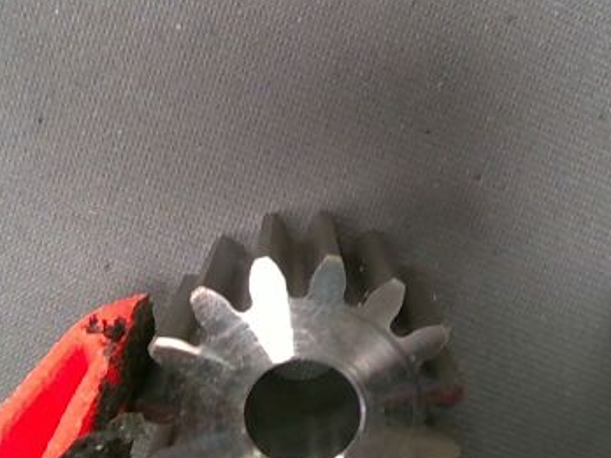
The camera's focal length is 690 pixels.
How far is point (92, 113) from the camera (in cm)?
10.6
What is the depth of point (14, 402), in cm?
7.4
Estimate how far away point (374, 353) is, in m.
0.088
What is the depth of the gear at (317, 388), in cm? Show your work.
True size ≈ 3.6 cm
Edges: (179, 388), (459, 388)
Size in pixels = 459 − 179 = 280 px
Distance from the camera = focal length × true size / size in pixels = 690 × 3.6 / 280 = 8.9 cm
